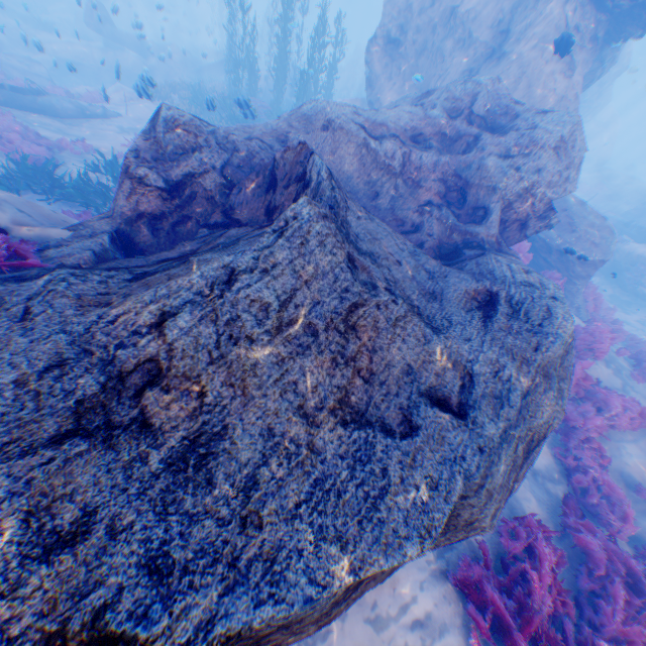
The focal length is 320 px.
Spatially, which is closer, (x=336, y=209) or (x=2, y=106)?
(x=336, y=209)

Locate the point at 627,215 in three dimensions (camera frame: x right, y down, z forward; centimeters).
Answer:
(2065, -730, 2192)

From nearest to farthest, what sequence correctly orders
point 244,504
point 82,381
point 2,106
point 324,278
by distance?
point 244,504 < point 82,381 < point 324,278 < point 2,106

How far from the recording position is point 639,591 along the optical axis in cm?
525

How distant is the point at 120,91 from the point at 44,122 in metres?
6.50

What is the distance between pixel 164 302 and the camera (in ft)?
9.99

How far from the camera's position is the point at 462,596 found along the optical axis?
4.25 meters

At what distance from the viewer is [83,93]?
17.8 meters

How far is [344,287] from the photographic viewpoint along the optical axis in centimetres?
355

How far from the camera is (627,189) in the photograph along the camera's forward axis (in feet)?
88.0

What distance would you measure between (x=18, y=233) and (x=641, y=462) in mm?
13083

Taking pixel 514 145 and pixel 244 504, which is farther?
pixel 514 145

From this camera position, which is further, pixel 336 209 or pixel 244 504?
pixel 336 209

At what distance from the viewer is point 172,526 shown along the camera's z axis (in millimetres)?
2146

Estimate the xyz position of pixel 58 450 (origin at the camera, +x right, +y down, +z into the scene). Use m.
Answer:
(-1.85, 0.89, 2.26)

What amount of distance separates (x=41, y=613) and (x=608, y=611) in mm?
6831

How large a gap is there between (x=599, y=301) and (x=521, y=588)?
41.4 feet

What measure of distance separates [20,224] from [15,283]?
1.95 metres

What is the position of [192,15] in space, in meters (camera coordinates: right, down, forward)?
(-20.23, -47.58, 50.00)

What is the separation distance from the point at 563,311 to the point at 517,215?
4.29 metres

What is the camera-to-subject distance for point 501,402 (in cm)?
364

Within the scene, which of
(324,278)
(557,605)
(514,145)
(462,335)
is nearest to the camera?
(324,278)

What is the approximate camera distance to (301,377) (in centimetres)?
303
